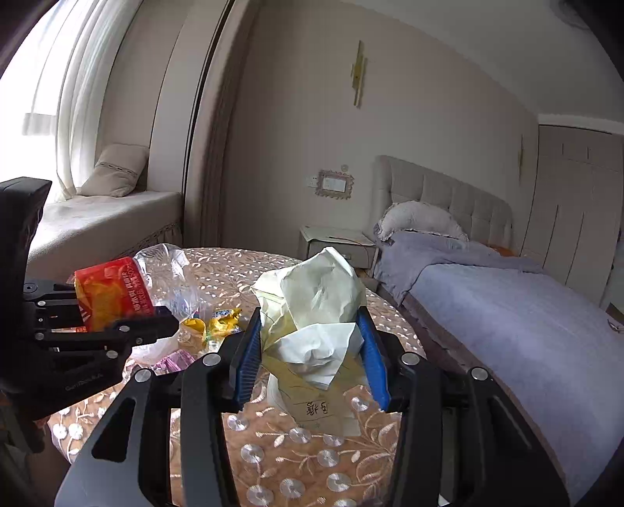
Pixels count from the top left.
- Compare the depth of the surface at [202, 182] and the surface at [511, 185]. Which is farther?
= surface at [511, 185]
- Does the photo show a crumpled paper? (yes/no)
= yes
